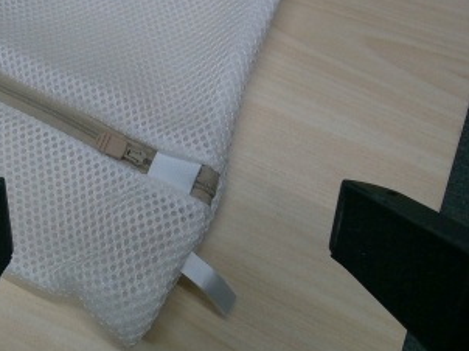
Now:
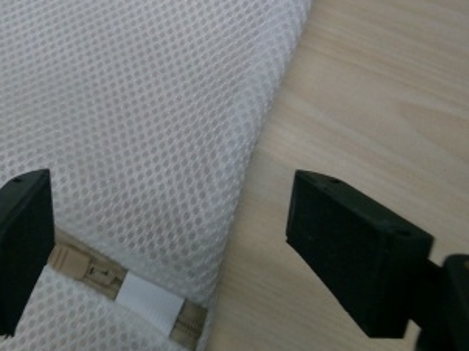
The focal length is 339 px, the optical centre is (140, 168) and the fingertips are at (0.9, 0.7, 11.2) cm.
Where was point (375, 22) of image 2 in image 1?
out of view
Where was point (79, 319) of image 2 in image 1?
[119, 185]
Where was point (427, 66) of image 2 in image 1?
[387, 11]
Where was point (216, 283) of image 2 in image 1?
[226, 157]
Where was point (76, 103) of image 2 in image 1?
[116, 39]
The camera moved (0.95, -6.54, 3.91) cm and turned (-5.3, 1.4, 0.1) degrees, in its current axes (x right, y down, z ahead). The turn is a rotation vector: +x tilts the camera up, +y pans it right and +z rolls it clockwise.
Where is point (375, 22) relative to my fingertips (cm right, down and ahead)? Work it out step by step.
In image 1: out of view, so can't triangulate
Depth by eye ~ 16.2 cm
Right of the camera = (x - centre x) * depth / focal length = (375 - 140) * 16.2 / 339 = 11.2 cm
Down from the camera = (y - centre y) * depth / focal length = (22 - 168) * 16.2 / 339 = -7.0 cm
From the fingertips = (right, down, depth) - fingertips = (11.2, -7.0, 16.2) - (0.9, 0.7, 11.2) = (10.3, -7.7, 5.0) cm
Between the fingers? no
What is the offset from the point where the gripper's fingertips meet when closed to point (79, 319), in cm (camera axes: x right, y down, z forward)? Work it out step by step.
In image 1: (119, 185)
Lens distortion: small
With the camera's turn undone = (119, 185) rotated by (5.3, -1.4, -0.1) degrees = (111, 154)
Shift in y = 154 - 319 = -165 px
Pixels from centre = 154 - 168 = -14 px
Depth = (focal length * move down - pixels from centre * move ahead) / shift = (339 * (-6.54) - (-14) * 3.91) / (-165) = (-2217.06 - (-54.74)) / (-165) = -2162.32 / (-165) = 13.1 cm
Right of the camera = (x - centre x) * depth / focal length = (79 - 140) * 13.1 / 339 = -2.4 cm
Down from the camera = (y - centre y) * depth / focal length = (319 - 168) * 13.1 / 339 = 5.8 cm
From the fingertips = (right, down, depth) - fingertips = (-2.4, 5.8, 13.1) - (0.9, 0.7, 11.2) = (-3.3, 5.1, 1.9) cm
Between the fingers? no
